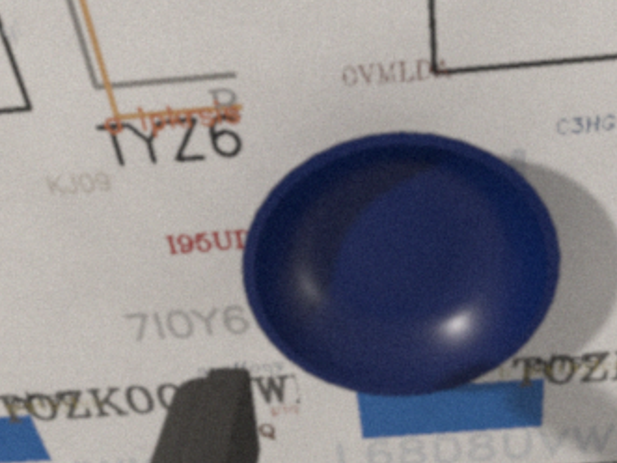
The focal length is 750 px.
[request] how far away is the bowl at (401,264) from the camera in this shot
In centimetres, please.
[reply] 19.7cm
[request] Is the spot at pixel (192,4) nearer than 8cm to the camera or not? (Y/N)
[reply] N
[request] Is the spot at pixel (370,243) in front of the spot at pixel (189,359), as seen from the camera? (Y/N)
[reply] Y
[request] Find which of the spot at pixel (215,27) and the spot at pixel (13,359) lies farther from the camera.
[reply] the spot at pixel (13,359)
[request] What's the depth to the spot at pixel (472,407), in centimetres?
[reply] 22.7cm
